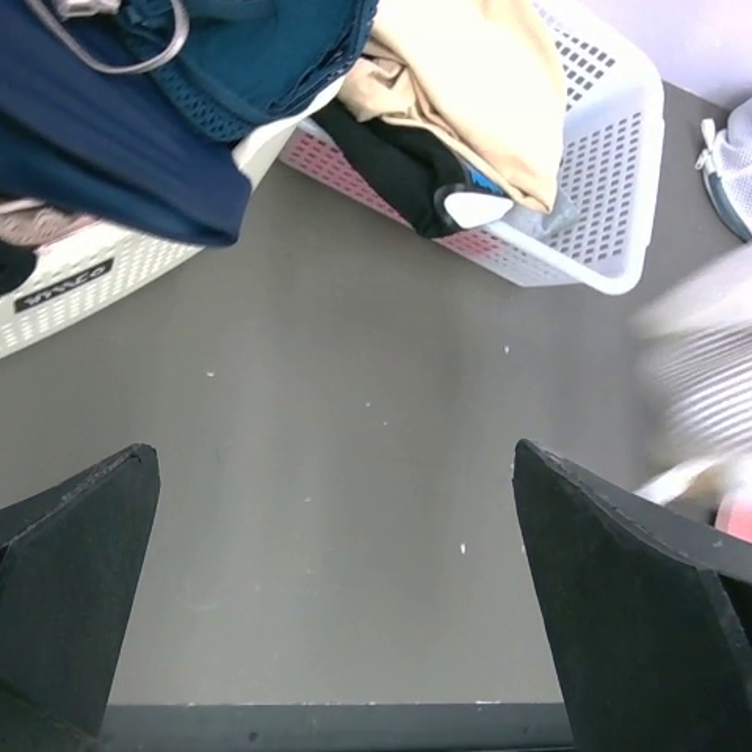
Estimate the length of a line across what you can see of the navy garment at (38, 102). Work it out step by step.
Real size ≈ 6.4 cm
Endpoints: (19, 195), (52, 37)
Apparent size = √((52 − 19)² + (195 − 37)²) = 161 px
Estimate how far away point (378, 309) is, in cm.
52.6
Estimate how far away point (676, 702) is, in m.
0.077
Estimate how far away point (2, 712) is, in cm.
8.1
